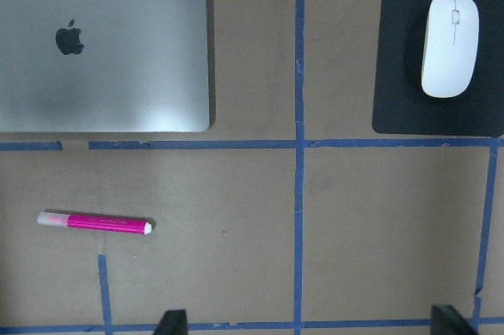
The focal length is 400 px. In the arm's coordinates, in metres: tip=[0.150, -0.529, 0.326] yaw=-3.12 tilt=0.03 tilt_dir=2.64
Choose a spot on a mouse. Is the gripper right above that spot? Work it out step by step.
Mouse: at (450, 45)
Spot straight below the gripper: (280, 185)
Error right in the image ≈ 0.191 m
Error up in the image ≈ 0.158 m
Image right, in the arm's axes = (cos(yaw), sin(yaw)) = (cos(-3.12), sin(-3.12)) = (-1.000, -0.022)
Image up, in the arm's axes = (-sin(yaw), cos(yaw)) = (0.022, -1.000)
Move = error right × image right + error up × image up = 0.191 × (-1.000, -0.022) + 0.158 × (0.022, -1.000) = (-0.188, -0.162) m
Goal = tip + move = (0.150, -0.529) + (-0.188, -0.162) = (-0.038, -0.691) m
Length of the move = √((-0.188)² + (-0.162)²) = 0.248 m
Lined up (within 0.02 m)? 0.248 ≥ 0.02, so no
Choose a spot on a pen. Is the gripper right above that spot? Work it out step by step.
Pen: at (95, 222)
Spot straight below the gripper: (280, 185)
Error right in the image ≈ -0.226 m
Error up in the image ≈ -0.038 m
Image right, in the arm's axes = (cos(yaw), sin(yaw)) = (cos(-3.12), sin(-3.12)) = (-1.000, -0.022)
Image up, in the arm's axes = (-sin(yaw), cos(yaw)) = (0.022, -1.000)
Move = error right × image right + error up × image up = -0.226 × (-1.000, -0.022) + (-0.038) × (0.022, -1.000) = (0.225, 0.043) m
Goal = tip + move = (0.150, -0.529) + (0.225, 0.043) = (0.375, -0.486) m
Length of the move = √(0.225² + 0.043²) = 0.229 m
Lined up (within 0.02 m)? 0.229 ≥ 0.02, so no
